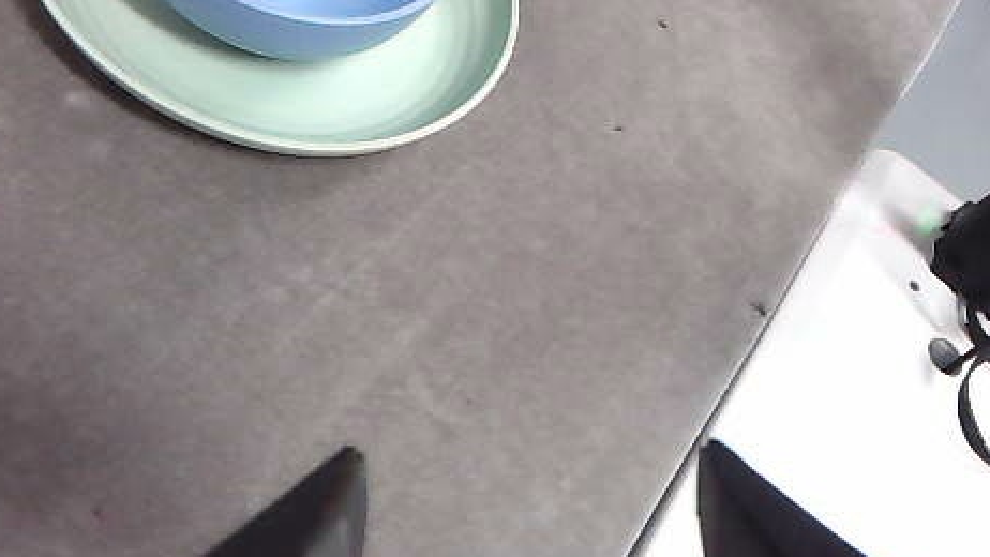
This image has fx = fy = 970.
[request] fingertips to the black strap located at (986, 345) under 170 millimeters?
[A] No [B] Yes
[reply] A
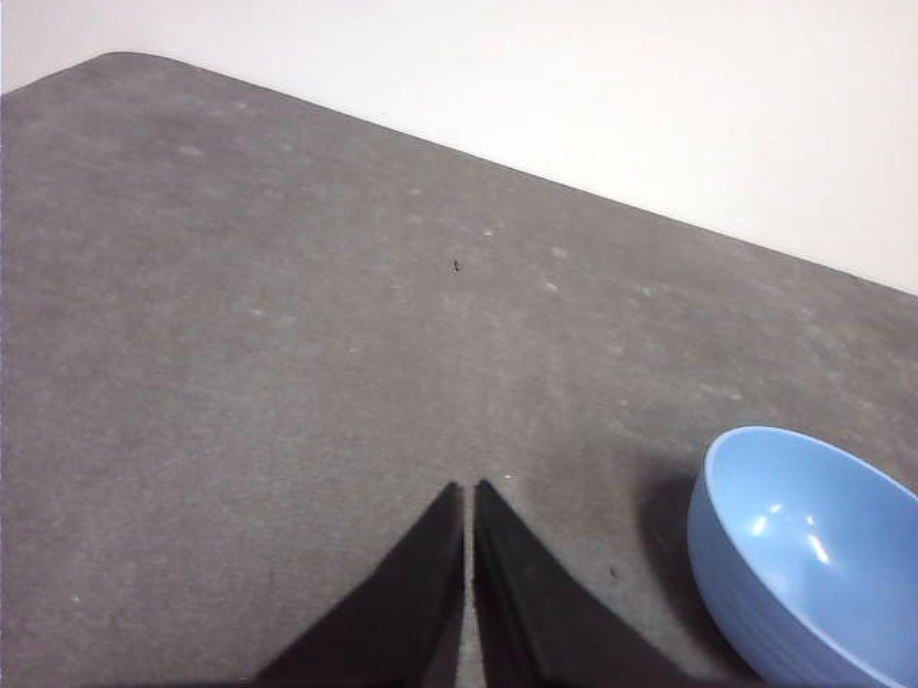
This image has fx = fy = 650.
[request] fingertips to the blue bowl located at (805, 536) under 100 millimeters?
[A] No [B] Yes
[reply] A
